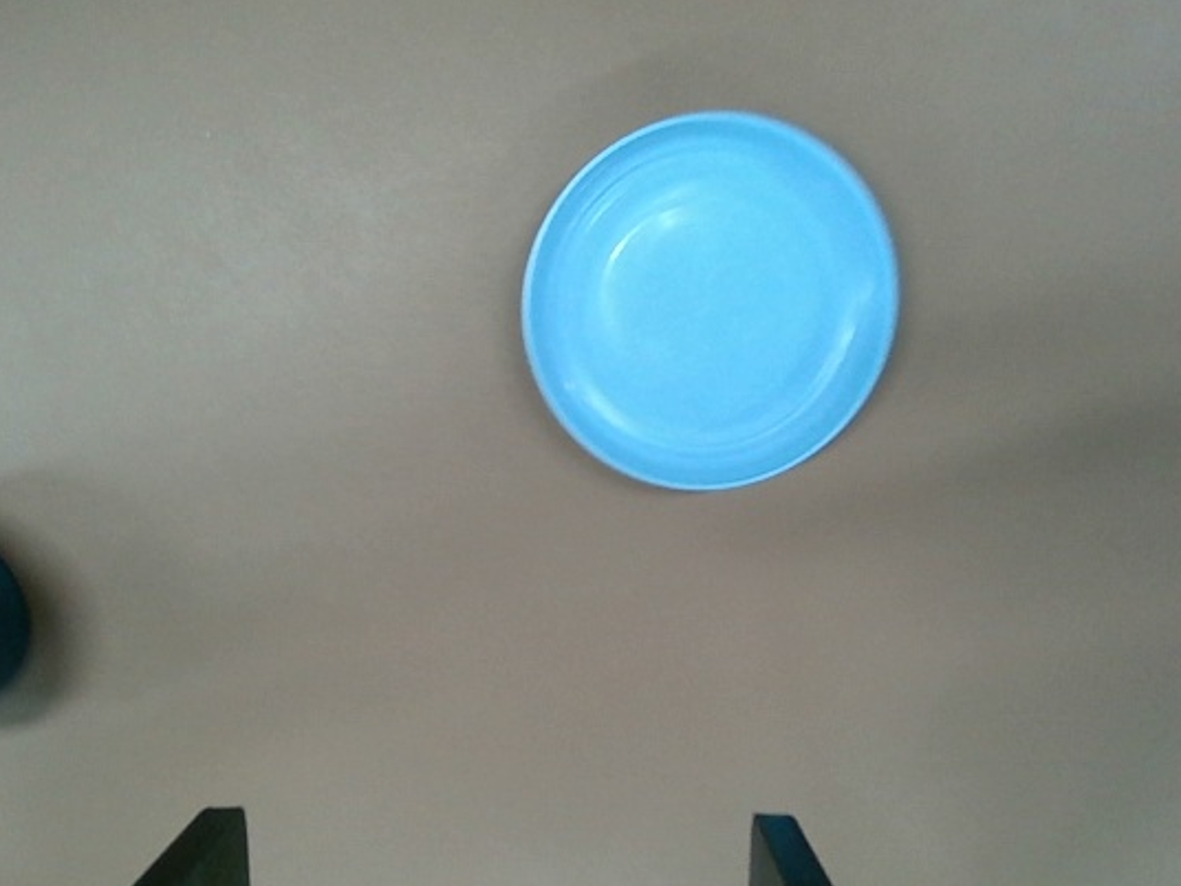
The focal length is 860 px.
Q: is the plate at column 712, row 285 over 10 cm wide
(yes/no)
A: Yes.
